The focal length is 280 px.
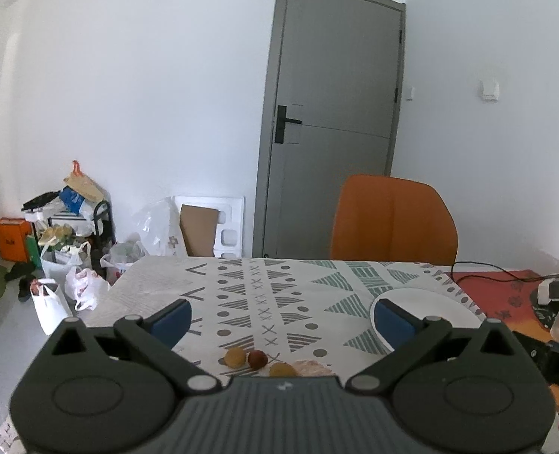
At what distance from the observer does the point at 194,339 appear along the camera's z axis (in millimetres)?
350

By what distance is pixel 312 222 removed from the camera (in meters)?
1.888

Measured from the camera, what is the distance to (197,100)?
154.8 centimetres

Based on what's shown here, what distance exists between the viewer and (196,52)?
143.5cm

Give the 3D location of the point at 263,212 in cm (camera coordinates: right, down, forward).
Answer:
(-10.7, -9.7, 182.8)

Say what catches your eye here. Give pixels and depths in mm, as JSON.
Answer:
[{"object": "table", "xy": [250, 285], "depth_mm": 499}]

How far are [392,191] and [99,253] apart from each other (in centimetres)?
173.5

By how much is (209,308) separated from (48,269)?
1.584 m

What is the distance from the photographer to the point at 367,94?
162.7 centimetres

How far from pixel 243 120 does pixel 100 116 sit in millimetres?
985

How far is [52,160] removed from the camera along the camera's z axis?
1511 millimetres

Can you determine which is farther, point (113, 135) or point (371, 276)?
point (113, 135)

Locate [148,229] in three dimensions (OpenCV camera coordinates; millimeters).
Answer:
(-801, 11, 1579)

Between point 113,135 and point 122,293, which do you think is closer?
point 122,293

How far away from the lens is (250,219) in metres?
1.838

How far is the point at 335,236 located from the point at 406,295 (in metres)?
0.362

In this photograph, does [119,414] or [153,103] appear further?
[153,103]

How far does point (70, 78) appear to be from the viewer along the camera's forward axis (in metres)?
1.336
